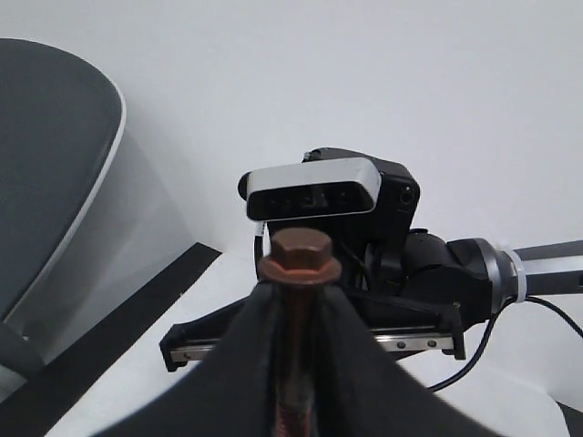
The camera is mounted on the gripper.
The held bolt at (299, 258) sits 10 centimetres from the camera.
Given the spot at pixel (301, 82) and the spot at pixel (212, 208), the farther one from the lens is the spot at pixel (212, 208).
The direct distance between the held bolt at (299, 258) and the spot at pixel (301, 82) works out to 56 centimetres.
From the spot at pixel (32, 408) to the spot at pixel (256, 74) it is 48 centimetres.
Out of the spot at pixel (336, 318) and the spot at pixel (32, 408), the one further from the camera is the spot at pixel (32, 408).
